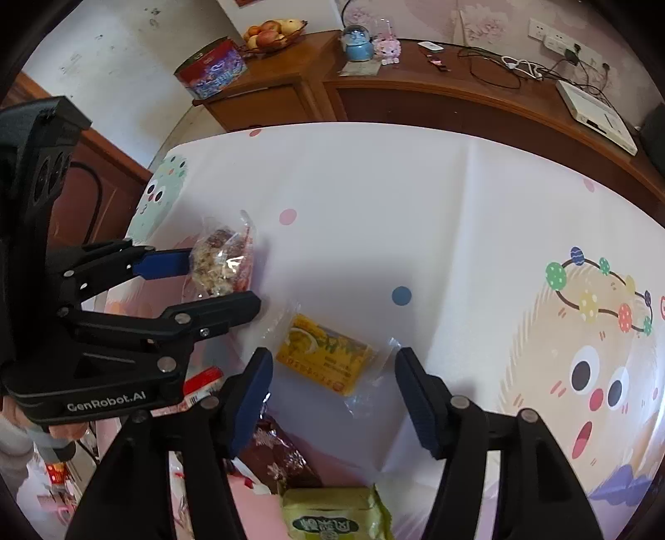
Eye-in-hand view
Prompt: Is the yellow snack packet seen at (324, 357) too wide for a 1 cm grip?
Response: yes

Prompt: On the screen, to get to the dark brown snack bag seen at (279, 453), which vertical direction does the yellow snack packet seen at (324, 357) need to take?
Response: down

